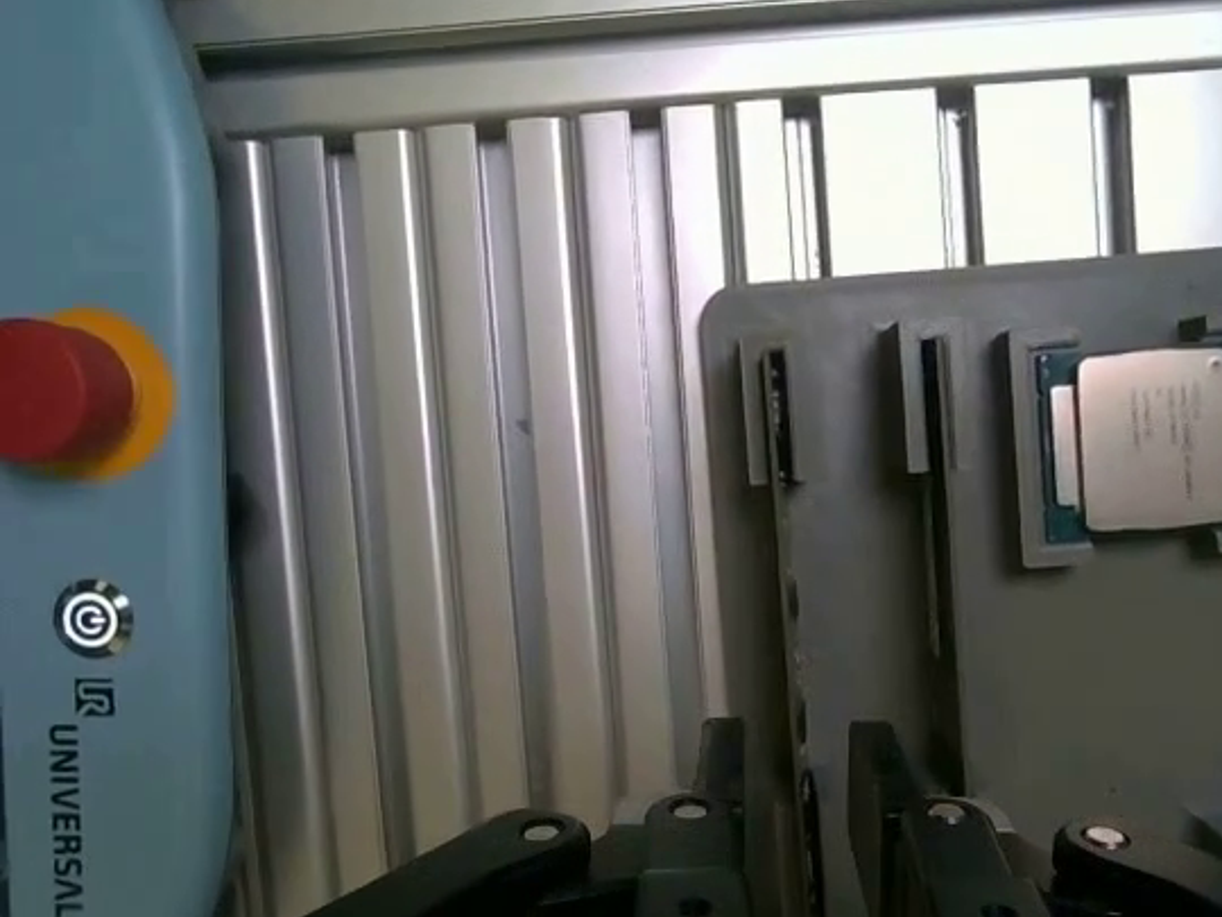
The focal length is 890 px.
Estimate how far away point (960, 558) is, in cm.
22.6
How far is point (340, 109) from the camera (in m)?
0.232
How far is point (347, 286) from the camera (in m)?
0.236
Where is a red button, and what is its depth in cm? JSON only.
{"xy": [69, 397], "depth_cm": 17.5}
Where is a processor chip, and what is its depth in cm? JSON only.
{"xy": [1159, 438], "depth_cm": 21.0}
